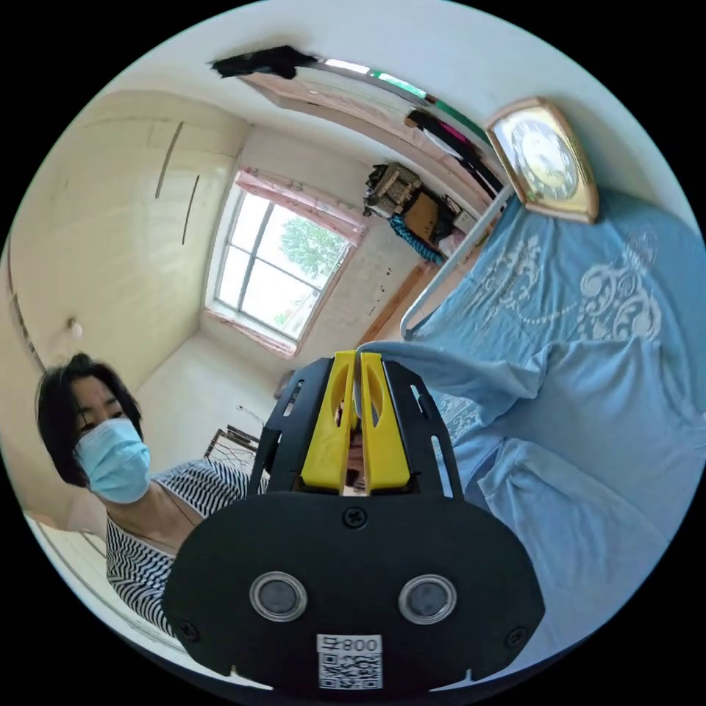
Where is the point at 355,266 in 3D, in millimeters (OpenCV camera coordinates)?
(2, -1558, 3275)

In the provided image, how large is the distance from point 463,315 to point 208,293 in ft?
17.005

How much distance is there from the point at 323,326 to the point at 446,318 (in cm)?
336.9

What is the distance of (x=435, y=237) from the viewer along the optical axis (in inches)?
83.42

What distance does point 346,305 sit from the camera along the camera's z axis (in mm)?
3750

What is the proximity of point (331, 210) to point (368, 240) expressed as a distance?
75.7 centimetres

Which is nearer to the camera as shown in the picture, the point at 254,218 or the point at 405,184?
the point at 405,184

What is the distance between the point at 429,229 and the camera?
213.9 centimetres

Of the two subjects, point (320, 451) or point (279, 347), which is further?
point (279, 347)

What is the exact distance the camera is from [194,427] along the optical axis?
3114 millimetres

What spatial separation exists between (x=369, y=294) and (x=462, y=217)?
2038mm

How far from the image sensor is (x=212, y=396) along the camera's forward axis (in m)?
3.726

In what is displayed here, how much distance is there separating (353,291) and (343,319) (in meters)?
0.617

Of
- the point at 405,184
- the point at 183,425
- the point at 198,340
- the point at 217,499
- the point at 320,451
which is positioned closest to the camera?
the point at 320,451

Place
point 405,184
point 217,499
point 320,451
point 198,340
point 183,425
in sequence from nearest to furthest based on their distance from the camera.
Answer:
point 320,451 → point 217,499 → point 405,184 → point 183,425 → point 198,340

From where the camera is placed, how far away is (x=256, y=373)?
480.9 centimetres

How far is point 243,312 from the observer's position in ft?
14.667

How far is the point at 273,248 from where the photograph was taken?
344.1 cm

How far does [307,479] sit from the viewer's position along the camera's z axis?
59mm

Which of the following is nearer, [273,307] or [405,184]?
[405,184]

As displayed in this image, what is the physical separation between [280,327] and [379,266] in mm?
2659

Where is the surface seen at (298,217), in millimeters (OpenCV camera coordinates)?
(-978, -2442, 2990)

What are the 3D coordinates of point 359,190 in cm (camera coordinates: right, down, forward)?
(5.7, -250.1, 245.3)
